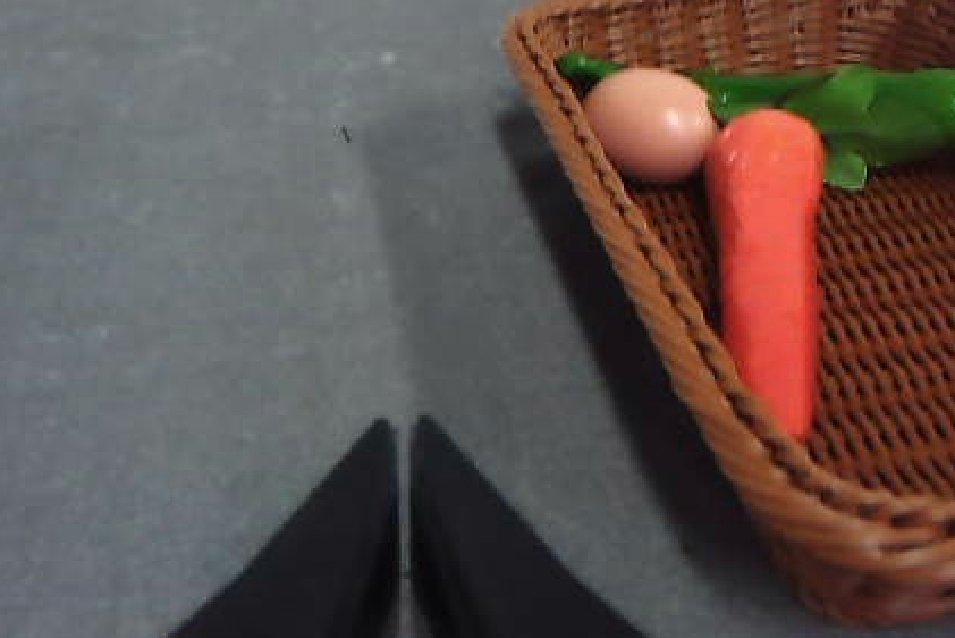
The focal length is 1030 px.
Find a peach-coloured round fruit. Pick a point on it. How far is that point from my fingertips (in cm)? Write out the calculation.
Where the fingertips would meet: pixel (413, 446), depth ≈ 12.3 cm
Peach-coloured round fruit: pixel (652, 126), depth ≈ 38.2 cm
Forward = object depth - fingertip depth = 38.2 - 12.3 = 25.9 cm
Right of the fingertips ≈ 9.1 cm
Down from the fingertips ≈ -5.7 cm
Distance = sqrt(forward^2 + right^2 + down^2) = sqrt(25.9^2 + 9.1^2 + (-5.7)^2) = 28.0 cm
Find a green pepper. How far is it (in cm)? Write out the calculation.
Pixel: (885, 105)
Opposite edges: (873, 70), (877, 167)
Size in the image = sqrt((877 - 873)^2 + (167 - 70)^2) = 97 px
True size ≈ 3.6 cm
Depth = focal length * true size / size in the image = 1030 * 3.6 / 97 = 38.2 cm
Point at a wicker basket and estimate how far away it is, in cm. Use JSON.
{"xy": [933, 403], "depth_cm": 29.6}
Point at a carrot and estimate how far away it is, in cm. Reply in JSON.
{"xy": [765, 255], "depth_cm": 31.2}
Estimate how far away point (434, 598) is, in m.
0.101
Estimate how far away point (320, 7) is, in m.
0.624
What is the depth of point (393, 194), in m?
0.434
